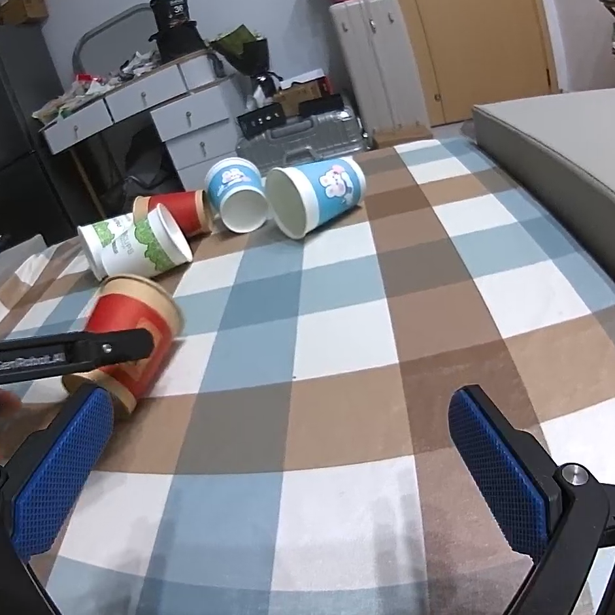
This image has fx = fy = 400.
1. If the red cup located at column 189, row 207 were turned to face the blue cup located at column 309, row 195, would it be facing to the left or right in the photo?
right
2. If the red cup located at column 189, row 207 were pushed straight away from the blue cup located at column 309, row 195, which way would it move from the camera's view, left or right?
left
